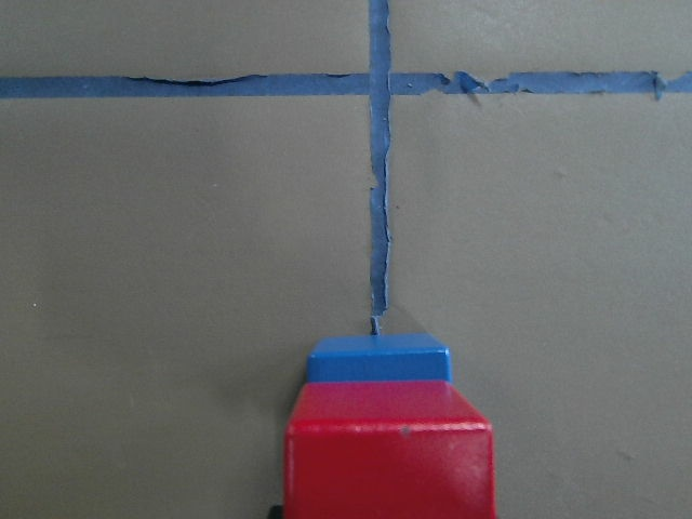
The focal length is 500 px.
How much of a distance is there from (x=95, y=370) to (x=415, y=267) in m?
0.151

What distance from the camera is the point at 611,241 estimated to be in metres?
0.224

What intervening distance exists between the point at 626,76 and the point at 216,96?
0.186 meters

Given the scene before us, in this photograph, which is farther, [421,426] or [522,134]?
[522,134]

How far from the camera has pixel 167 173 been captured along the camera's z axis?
22.9 cm

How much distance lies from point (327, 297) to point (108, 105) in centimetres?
13.3

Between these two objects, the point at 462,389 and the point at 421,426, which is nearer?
the point at 421,426

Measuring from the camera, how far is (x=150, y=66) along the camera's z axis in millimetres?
231

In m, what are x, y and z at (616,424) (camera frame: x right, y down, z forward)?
(0.119, 0.071, 0.221)

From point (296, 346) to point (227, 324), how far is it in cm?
3.3

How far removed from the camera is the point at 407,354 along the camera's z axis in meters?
0.173

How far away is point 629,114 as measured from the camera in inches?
8.92

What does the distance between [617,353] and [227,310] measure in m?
0.175

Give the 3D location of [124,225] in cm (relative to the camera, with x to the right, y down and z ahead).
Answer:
(-10.0, -1.7, 22.8)

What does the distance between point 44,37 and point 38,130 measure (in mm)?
44

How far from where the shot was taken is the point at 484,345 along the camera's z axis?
0.733 feet

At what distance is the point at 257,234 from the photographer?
0.744 ft

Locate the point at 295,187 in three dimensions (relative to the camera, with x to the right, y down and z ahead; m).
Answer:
(-0.023, -0.034, 0.227)

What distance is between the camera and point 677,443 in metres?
0.220

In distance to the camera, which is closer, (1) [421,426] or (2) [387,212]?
(1) [421,426]

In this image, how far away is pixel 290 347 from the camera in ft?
0.736
